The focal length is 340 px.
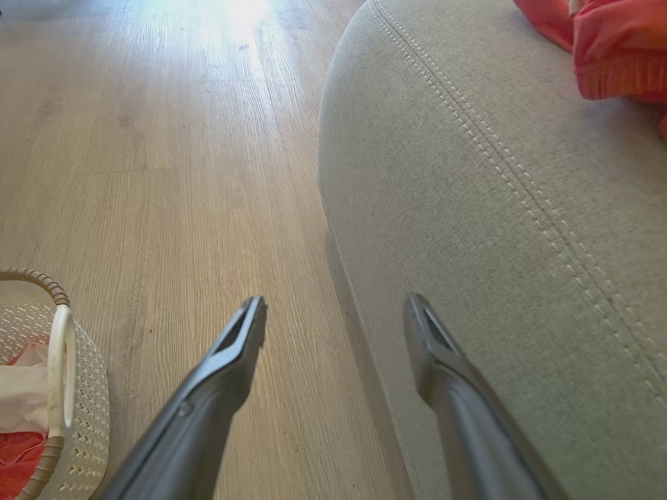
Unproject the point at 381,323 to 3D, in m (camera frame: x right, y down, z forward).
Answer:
(0.042, 0.065, 0.301)

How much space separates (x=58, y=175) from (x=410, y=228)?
656mm

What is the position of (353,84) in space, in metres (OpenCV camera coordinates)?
(0.018, -0.150, 0.310)

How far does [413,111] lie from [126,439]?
0.436m

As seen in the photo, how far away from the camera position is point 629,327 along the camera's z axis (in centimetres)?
13.1

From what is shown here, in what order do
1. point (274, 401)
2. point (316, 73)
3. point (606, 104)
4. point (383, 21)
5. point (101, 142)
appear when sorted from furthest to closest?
1. point (316, 73)
2. point (101, 142)
3. point (274, 401)
4. point (383, 21)
5. point (606, 104)

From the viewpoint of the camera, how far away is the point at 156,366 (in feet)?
1.383

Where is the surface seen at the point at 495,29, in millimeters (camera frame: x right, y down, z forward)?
(111, -151, 231)

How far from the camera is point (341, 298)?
49.8cm

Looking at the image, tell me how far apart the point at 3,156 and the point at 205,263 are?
47.2 centimetres

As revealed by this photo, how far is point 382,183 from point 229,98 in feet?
2.090

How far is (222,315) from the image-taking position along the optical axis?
18.38 inches

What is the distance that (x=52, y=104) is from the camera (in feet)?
2.321

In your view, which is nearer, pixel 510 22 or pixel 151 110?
pixel 510 22

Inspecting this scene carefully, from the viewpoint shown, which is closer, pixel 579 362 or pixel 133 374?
pixel 579 362

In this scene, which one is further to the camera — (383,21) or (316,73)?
(316,73)

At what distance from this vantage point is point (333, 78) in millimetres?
351

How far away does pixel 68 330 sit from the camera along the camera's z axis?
29.1 cm

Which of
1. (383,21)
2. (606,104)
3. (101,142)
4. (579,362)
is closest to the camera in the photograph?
(579,362)

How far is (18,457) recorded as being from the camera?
0.325 meters

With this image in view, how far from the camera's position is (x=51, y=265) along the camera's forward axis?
488 mm

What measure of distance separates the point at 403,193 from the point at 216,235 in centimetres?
37.9

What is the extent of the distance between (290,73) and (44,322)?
761mm
